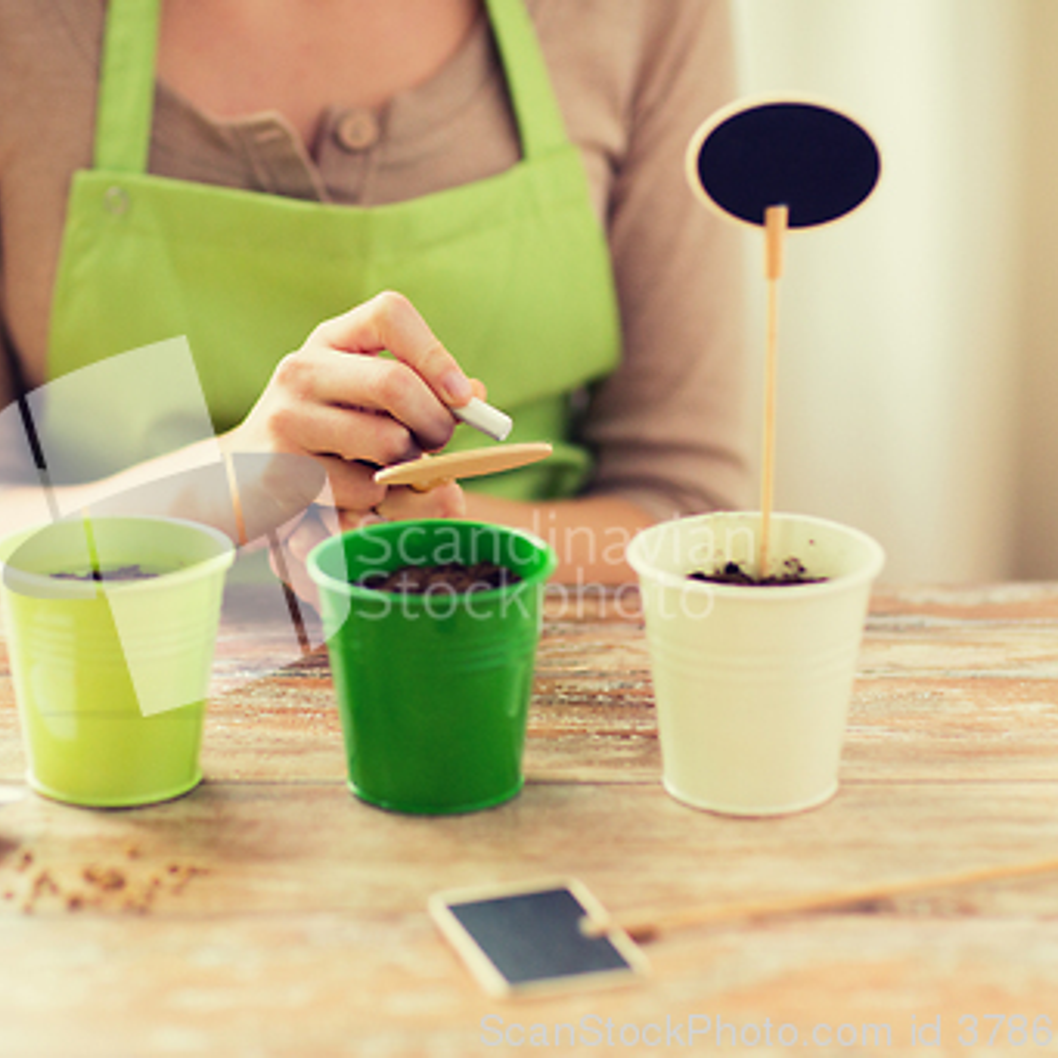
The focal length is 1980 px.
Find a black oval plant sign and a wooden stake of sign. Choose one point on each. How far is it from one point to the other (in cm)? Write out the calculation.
Black oval plant sign: pixel (783, 162), depth ≈ 70.2 cm
Wooden stake of sign: pixel (771, 386), depth ≈ 69.8 cm
Gap in the image plane ≈ 8.0 cm
Depth gap = 70.2 - 69.8 = 0.4 cm
Distance = √(gap in the image plane² + depth gap²) = √(8.0² + 0.4²) = 8.0 cm
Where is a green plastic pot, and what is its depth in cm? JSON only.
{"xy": [432, 665], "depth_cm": 67.7}
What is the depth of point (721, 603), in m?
0.67
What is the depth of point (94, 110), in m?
1.04
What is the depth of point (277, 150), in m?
1.04
